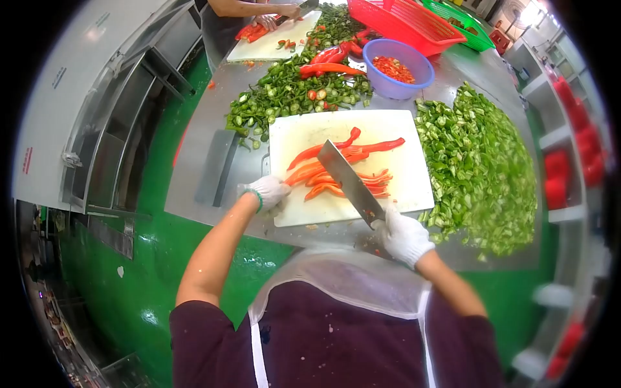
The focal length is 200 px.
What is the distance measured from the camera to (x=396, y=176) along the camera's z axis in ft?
1.658

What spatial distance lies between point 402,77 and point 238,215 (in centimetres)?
68.9

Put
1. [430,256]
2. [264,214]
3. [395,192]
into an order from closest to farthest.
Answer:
[430,256]
[264,214]
[395,192]

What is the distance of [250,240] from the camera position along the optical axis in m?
1.423

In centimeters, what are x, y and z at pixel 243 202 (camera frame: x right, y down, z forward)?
(-12.7, 0.0, 33.2)

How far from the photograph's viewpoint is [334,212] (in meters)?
0.493

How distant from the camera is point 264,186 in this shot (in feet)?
1.226

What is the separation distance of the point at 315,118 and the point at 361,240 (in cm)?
35.8

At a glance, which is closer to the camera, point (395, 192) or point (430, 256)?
point (430, 256)

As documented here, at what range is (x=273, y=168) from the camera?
1.684 ft

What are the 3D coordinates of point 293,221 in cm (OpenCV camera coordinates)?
(-5.6, 4.7, 49.3)

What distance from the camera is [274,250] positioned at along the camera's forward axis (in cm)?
136.2

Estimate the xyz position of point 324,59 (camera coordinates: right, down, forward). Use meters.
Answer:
(0.030, -0.481, 0.540)

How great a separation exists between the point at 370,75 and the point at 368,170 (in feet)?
1.056

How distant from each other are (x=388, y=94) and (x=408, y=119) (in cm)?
11.5

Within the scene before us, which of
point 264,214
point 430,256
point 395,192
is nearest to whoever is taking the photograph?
point 430,256

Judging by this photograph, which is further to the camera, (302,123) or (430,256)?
(302,123)

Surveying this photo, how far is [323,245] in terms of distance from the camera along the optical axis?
0.492 metres

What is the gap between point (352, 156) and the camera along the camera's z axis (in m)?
0.494

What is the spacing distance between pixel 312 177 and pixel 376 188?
0.161 meters

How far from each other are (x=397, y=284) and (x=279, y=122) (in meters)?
0.501

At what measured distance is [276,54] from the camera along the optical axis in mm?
596

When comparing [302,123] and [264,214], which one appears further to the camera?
[302,123]
